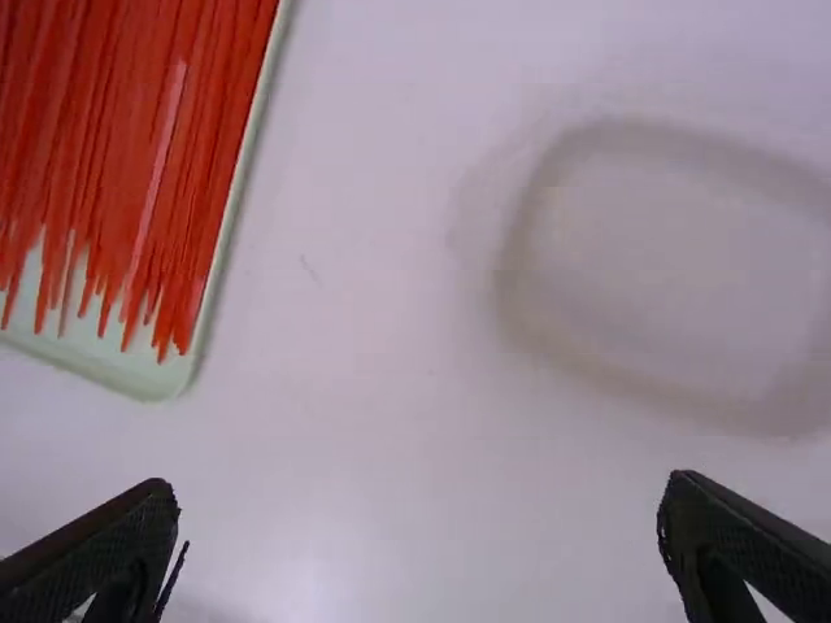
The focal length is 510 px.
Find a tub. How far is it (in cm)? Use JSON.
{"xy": [662, 273], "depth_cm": 27.6}
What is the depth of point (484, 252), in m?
0.294
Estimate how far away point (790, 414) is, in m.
0.269
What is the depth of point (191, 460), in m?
0.341
